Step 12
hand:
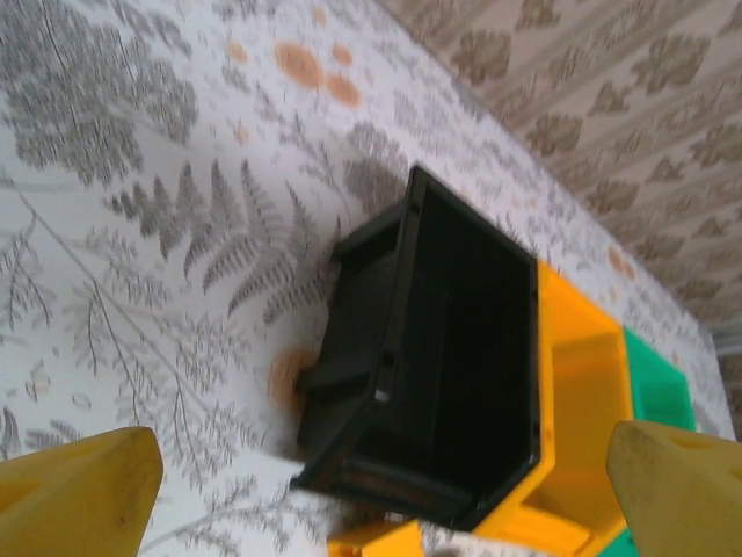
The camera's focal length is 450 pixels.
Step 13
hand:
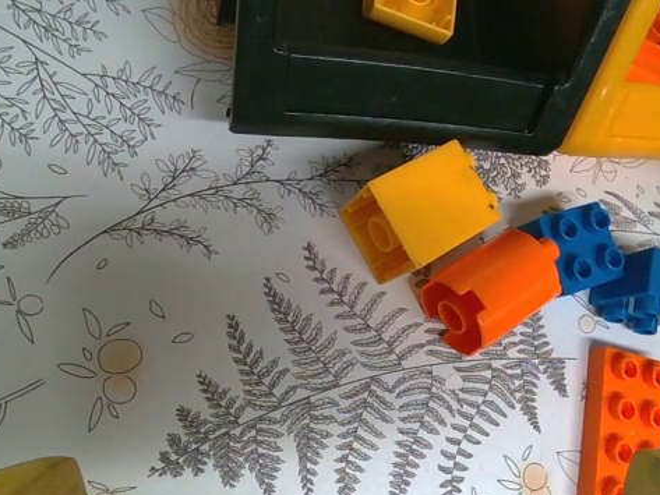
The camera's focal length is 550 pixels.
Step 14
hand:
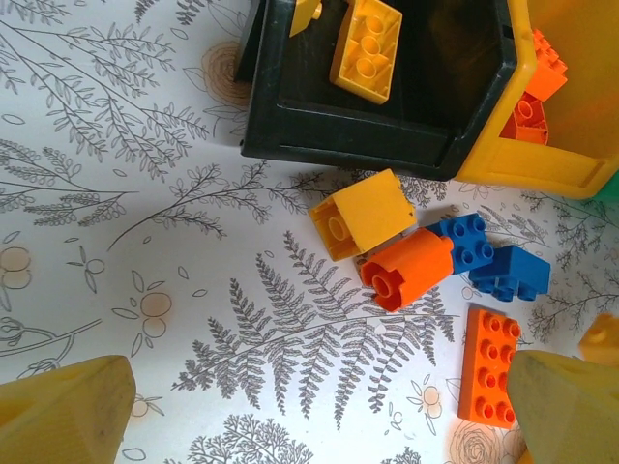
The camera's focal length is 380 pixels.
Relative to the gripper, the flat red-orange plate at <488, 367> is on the right.
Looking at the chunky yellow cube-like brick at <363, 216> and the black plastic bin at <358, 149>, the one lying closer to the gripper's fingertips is the chunky yellow cube-like brick.
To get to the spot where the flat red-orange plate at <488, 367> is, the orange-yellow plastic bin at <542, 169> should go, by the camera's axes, 38 millimetres left, 118 millimetres down and 10 millimetres back.
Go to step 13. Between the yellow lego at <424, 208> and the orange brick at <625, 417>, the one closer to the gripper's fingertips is the yellow lego.
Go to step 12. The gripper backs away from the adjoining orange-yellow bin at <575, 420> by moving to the left.
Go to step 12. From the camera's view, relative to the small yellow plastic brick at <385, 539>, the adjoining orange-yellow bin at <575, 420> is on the right.
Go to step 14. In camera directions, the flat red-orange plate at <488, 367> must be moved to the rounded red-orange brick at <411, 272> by 54 millimetres left, 60 millimetres up and 32 millimetres back.
